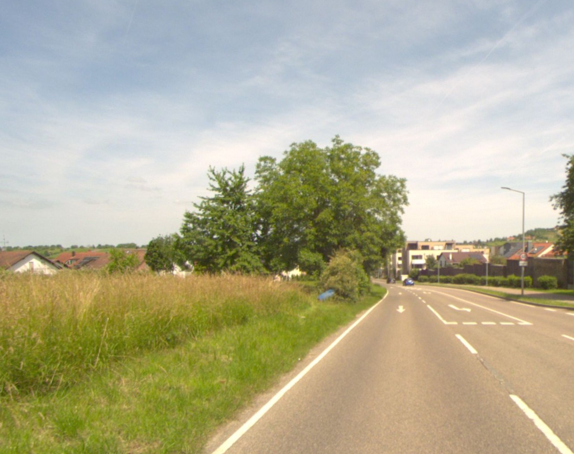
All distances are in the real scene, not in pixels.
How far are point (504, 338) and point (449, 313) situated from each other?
27.0 ft

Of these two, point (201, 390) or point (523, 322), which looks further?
point (523, 322)

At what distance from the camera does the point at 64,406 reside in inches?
218

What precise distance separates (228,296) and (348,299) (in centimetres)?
1218

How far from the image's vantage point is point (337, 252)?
32.5m

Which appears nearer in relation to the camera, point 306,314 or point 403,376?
point 403,376

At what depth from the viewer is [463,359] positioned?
7714mm

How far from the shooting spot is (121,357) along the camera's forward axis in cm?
692

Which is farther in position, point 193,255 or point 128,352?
point 193,255

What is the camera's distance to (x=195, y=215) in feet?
114

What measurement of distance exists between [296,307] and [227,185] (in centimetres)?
1730

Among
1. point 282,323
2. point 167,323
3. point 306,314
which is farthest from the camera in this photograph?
point 306,314

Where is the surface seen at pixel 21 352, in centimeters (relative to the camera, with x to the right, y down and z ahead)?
(-263, 136, 546)

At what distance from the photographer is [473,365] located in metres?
7.18

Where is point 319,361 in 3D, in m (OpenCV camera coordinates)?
(0.69, 2.78, 9.01)

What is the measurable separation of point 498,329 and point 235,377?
901 cm

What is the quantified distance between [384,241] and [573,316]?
56.8ft

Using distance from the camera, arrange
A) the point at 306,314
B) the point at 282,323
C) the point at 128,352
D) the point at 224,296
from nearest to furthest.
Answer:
the point at 128,352 → the point at 224,296 → the point at 282,323 → the point at 306,314

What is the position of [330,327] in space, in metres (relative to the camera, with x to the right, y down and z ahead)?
(1.42, 3.17, 13.76)

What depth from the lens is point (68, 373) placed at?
236 inches

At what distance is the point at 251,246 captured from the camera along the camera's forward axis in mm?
32625

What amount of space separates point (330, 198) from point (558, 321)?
783 inches

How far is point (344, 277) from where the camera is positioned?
2280cm
